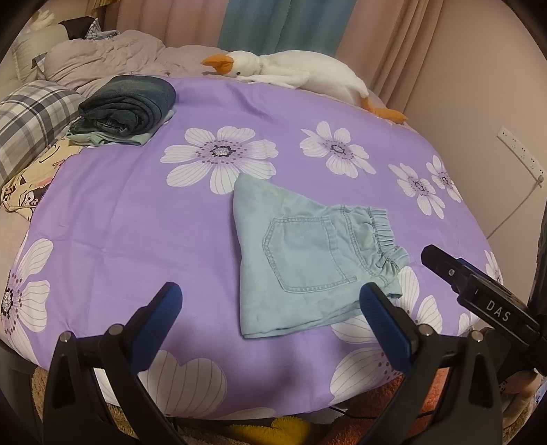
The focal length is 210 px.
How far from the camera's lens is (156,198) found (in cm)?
28.7

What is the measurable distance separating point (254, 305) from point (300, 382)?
9.8 centimetres

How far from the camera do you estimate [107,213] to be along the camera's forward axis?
0.797ft

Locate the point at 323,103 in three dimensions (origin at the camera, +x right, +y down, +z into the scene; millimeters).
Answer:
(168, -405, 628)

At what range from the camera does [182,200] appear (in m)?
0.299

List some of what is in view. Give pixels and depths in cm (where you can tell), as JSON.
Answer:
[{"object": "purple flowered bedspread", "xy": [134, 219], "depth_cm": 25.2}, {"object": "white plush goose", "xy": [293, 74], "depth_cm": 66.1}, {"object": "plaid pillow", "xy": [27, 119]}]

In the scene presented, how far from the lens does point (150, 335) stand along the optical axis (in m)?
0.070

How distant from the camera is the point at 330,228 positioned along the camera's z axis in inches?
11.32

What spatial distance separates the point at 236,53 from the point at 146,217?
30.48 inches

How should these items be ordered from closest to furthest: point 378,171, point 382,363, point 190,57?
point 382,363 < point 378,171 < point 190,57

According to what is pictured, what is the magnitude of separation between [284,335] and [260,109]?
1.818ft

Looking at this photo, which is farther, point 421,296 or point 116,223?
point 421,296

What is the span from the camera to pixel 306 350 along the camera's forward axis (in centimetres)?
19.9

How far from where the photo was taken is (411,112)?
1.286 meters

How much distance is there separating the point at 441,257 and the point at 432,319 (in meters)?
0.232

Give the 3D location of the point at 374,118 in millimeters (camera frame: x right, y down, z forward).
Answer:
(399, -412, 698)

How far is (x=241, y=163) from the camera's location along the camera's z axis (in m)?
0.395

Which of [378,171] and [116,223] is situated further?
[378,171]
